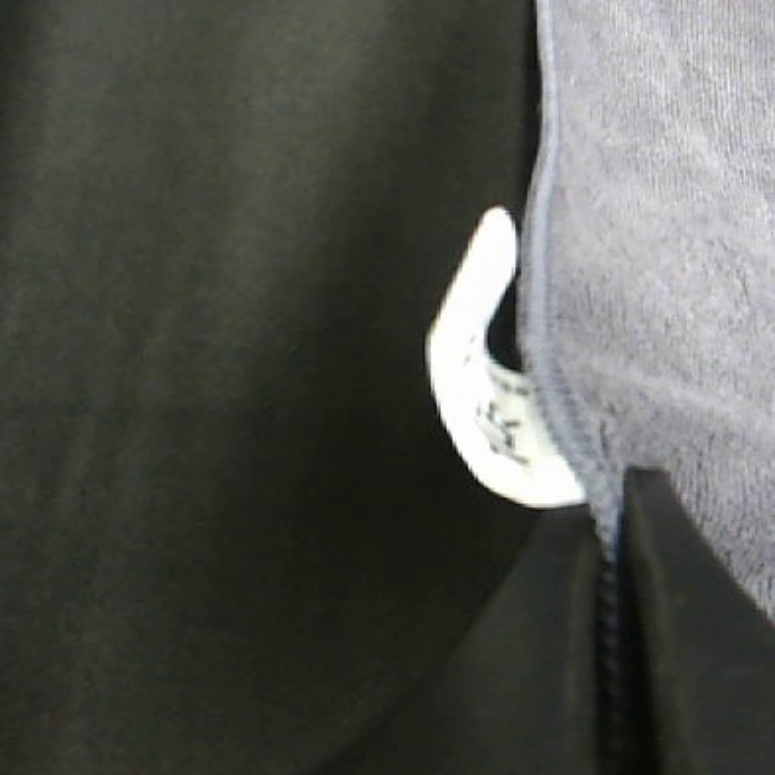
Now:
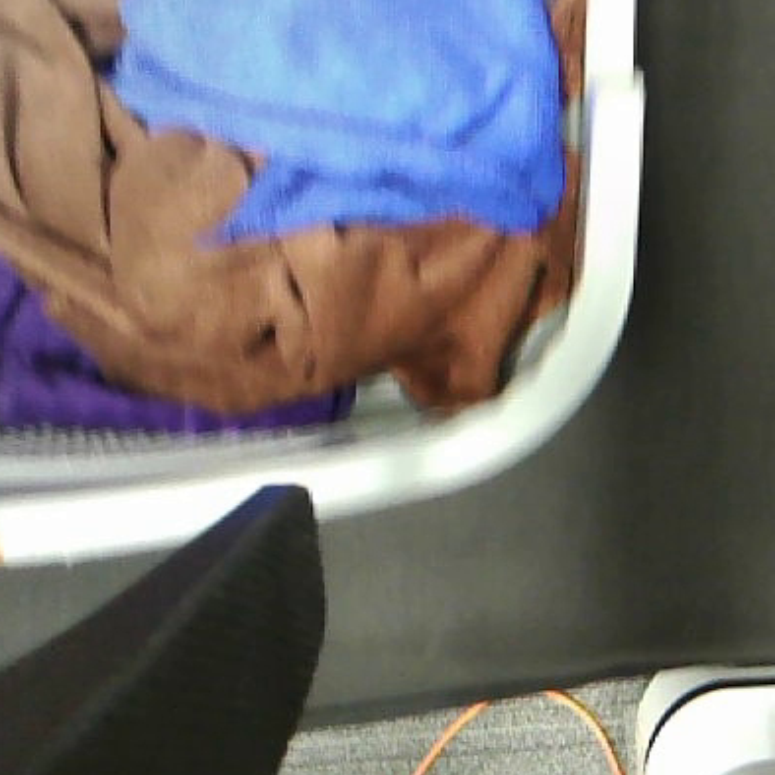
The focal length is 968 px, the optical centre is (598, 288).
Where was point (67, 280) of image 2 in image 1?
out of view
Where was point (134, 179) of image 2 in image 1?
out of view
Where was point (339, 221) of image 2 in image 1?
out of view
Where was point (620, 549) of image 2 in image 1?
out of view
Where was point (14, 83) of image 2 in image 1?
out of view
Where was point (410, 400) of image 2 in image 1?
out of view
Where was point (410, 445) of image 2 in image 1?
out of view
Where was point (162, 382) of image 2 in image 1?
out of view
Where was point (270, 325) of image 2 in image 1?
out of view
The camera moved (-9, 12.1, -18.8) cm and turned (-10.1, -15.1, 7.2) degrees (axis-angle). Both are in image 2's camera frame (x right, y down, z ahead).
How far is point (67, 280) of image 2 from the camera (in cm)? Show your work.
Same point in image 1: out of view, so can't triangulate
Depth ~ 31.0 cm
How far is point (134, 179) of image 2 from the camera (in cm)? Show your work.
Same point in image 1: out of view, so can't triangulate
Depth ~ 31.5 cm
